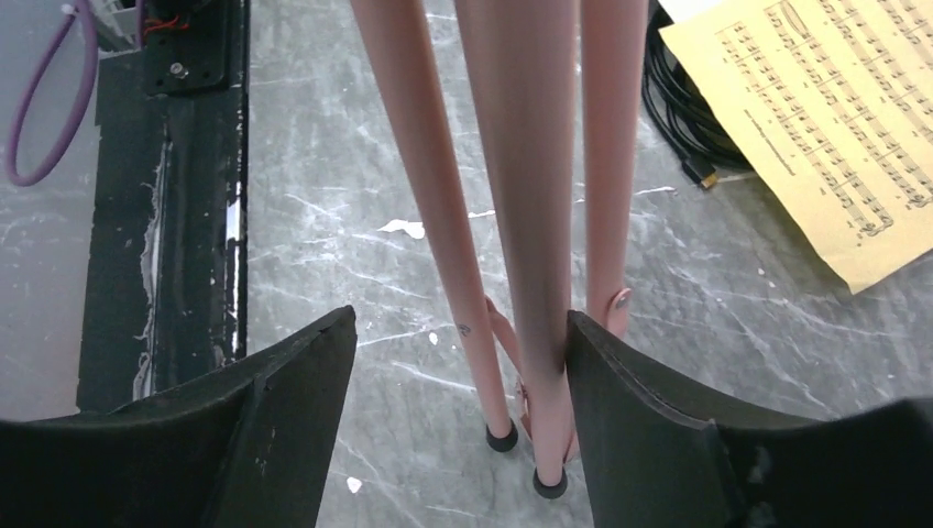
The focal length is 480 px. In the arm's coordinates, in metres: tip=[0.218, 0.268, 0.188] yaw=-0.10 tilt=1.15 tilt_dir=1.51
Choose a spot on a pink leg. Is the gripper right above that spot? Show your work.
Pink leg: at (613, 24)
Going straight down, the gripper lands at: (489, 363)
Offset right in the image ≈ 0.043 m
Offset up in the image ≈ 0.062 m
Image right, in the arm's axes = (cos(yaw), sin(yaw)) = (cos(-0.10), sin(-0.10)) = (0.995, -0.100)
Image up, in the arm's axes = (-sin(yaw), cos(yaw)) = (0.100, 0.995)
Move = offset right × image right + offset up × image up = 0.043 × (0.995, -0.100) + 0.062 × (0.100, 0.995) = (0.049, 0.057) m
New position = tip + move = (0.218, 0.268) + (0.049, 0.057) = (0.267, 0.325) m
Length of the move = √(0.049² + 0.057²) = 0.075 m
Lined up (within 0.02 m)? 0.075 ≥ 0.02, so no
